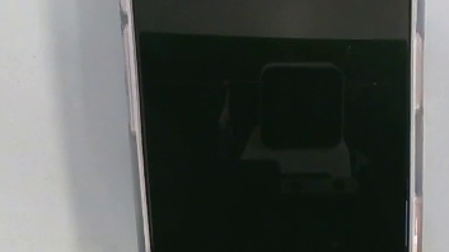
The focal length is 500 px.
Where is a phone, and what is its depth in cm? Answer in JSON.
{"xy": [272, 0], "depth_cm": 11.9}
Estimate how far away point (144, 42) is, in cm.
11.9
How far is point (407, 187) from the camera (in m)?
0.127
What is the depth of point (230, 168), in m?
0.125
